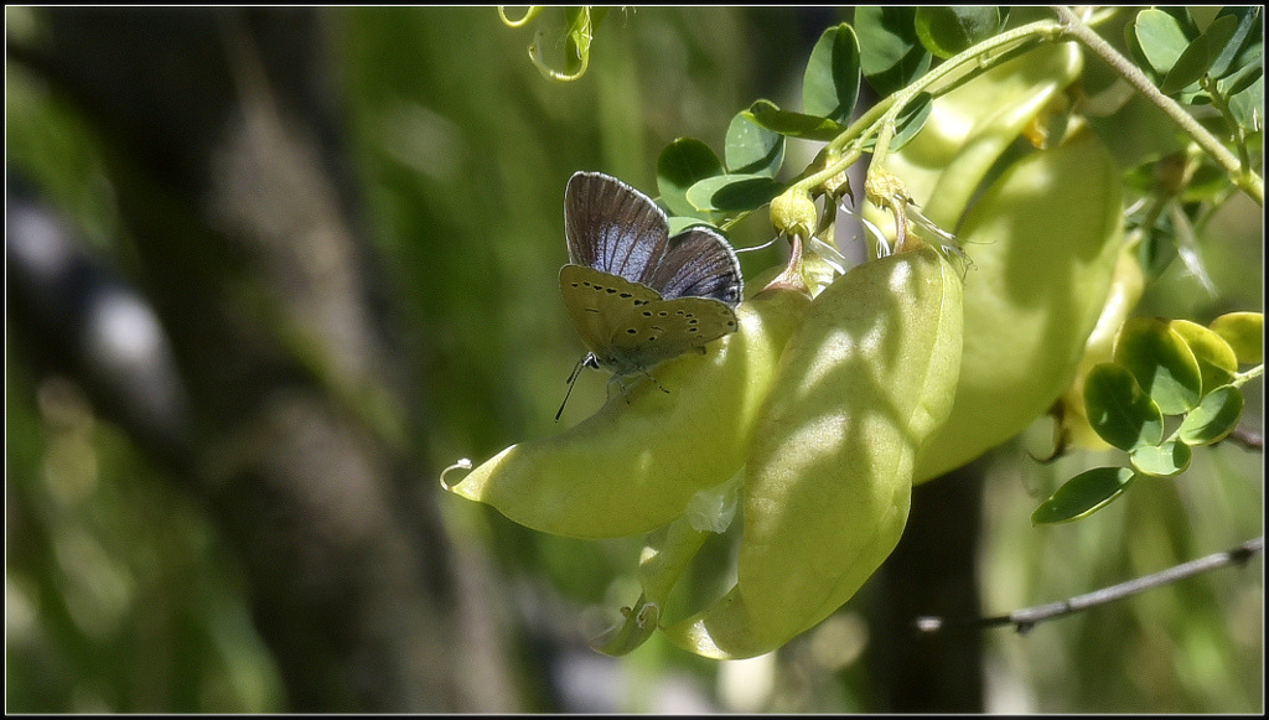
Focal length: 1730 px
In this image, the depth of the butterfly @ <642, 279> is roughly 22.9 centimeters.
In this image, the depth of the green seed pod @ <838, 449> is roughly 20.7 centimeters.
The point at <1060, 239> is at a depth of 23.8 centimeters.
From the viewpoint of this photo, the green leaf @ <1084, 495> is 22.5 centimeters away.
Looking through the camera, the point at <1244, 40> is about 22.5 centimeters away.
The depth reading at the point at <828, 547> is 20.8 centimeters.
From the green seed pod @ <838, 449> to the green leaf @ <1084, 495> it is 3.9 centimeters.
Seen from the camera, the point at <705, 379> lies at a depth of 21.7 centimeters.
